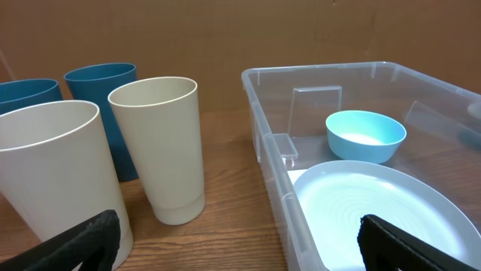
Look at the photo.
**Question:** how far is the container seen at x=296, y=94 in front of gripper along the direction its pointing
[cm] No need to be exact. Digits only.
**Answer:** 36

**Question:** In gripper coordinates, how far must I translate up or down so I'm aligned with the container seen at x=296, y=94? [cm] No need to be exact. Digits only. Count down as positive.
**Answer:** 6

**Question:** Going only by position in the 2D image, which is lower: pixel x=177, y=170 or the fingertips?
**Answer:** the fingertips

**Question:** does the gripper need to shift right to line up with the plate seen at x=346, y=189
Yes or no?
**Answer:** yes

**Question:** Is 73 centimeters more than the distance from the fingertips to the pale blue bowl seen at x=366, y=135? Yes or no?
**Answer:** yes

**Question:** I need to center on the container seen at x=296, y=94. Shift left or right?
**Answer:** right

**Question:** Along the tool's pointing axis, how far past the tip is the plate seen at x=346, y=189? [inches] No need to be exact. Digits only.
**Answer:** 7

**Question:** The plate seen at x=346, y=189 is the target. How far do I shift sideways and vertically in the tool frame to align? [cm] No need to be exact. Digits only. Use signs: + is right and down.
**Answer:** [14, 13]

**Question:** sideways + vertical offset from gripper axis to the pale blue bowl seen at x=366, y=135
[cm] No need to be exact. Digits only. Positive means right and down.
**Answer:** [22, 12]

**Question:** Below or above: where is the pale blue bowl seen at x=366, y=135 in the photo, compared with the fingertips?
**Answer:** above

